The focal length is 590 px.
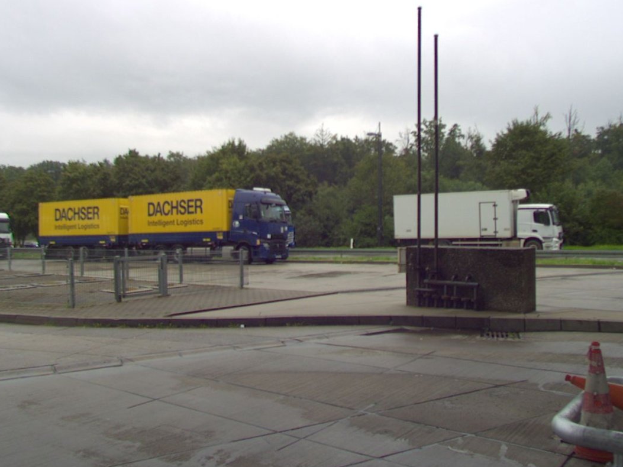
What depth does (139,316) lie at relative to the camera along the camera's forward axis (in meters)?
10.1

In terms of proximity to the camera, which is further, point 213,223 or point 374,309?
point 213,223

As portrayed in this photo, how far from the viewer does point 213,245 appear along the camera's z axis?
3191cm

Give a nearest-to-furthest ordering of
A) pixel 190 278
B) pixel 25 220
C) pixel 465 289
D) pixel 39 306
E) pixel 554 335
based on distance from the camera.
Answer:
pixel 554 335, pixel 465 289, pixel 39 306, pixel 190 278, pixel 25 220

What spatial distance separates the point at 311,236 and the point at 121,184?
21.8m

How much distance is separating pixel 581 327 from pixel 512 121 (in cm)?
4019

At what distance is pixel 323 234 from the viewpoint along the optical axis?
176ft

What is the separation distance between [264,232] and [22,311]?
19.6 metres

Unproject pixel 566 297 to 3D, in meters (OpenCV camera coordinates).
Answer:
(5.95, 1.45, 14.04)

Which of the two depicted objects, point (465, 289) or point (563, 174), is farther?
point (563, 174)

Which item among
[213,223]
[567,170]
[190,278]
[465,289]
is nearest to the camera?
[465,289]

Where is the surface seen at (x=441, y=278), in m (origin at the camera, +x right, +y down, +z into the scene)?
(2.27, 0.75, 10.44)

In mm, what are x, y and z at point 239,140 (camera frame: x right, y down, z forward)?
(-6981, -8727, 56993)

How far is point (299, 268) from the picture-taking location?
2866 centimetres

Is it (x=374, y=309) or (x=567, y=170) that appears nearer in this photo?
(x=374, y=309)

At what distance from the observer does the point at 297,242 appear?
50945 millimetres

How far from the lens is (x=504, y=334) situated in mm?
9101

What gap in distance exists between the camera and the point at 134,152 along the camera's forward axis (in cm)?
6496

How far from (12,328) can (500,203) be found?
1221 inches

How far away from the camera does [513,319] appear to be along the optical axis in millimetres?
9216

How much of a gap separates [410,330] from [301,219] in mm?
41995

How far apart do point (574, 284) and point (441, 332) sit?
33.3ft

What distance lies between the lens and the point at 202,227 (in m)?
32.3
